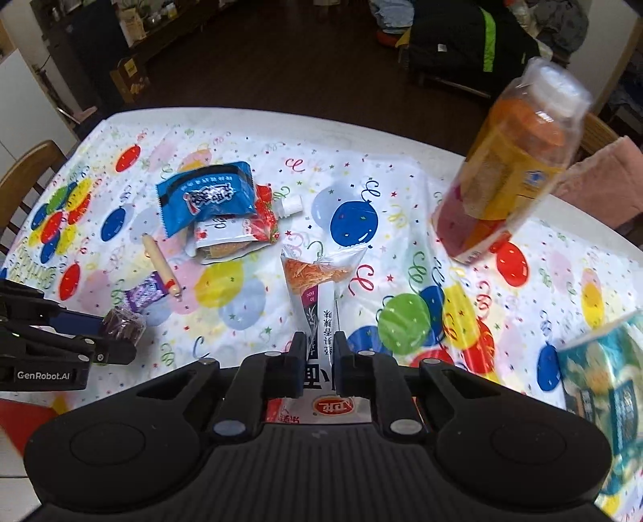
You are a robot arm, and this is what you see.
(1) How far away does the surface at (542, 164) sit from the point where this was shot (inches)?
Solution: Approximately 5.3 inches.
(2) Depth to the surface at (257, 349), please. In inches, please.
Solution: Approximately 9.2 inches.
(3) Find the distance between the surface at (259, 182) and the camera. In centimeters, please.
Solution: Approximately 30.1 centimeters.
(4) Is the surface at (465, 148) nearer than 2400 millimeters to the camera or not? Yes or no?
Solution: Yes.
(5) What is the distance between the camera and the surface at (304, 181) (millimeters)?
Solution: Approximately 300 millimeters.
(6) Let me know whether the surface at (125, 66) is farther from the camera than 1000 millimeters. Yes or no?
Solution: Yes.
